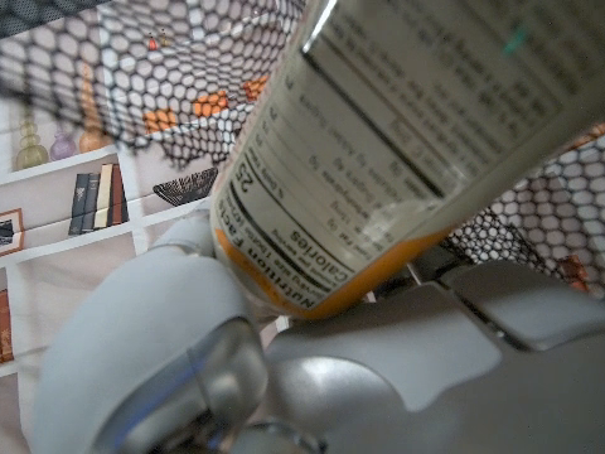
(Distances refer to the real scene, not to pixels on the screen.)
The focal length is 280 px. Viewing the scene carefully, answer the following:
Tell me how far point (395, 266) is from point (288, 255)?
2.7cm

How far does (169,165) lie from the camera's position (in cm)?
48.8

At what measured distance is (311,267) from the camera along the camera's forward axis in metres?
0.07

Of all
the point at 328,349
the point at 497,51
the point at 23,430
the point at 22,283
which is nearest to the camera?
the point at 497,51

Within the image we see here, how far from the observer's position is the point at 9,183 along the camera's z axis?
19.05 inches

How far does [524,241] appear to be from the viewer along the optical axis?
440 mm

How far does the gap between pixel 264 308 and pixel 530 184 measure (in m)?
0.55

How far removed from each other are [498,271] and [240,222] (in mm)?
64

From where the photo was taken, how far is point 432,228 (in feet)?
0.20

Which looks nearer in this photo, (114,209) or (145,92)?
(114,209)

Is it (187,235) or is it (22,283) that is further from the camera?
(22,283)

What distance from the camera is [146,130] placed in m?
0.50

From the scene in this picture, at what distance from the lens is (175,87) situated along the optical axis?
524 mm

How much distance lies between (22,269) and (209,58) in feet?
1.51

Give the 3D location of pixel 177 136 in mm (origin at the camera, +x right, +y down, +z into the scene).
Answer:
(-223, -147, 500)

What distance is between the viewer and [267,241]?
0.233 feet

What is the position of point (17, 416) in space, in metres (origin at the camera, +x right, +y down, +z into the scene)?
(-0.422, 0.258, 0.404)
